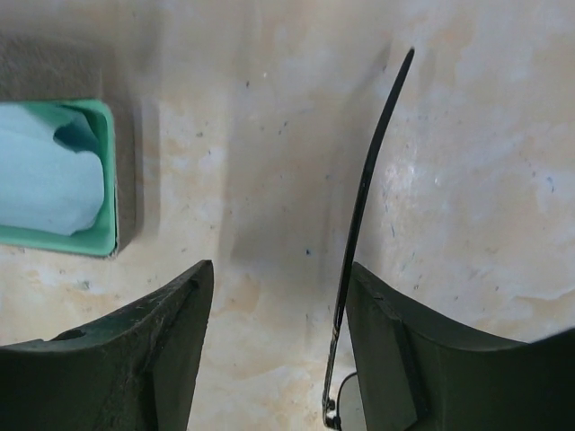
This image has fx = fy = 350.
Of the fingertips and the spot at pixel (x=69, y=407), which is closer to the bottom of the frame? the spot at pixel (x=69, y=407)
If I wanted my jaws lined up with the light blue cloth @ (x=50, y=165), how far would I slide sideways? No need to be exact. left 98 millimetres
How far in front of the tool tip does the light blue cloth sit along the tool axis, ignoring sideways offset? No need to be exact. 33 millimetres
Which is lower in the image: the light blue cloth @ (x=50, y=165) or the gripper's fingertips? the gripper's fingertips
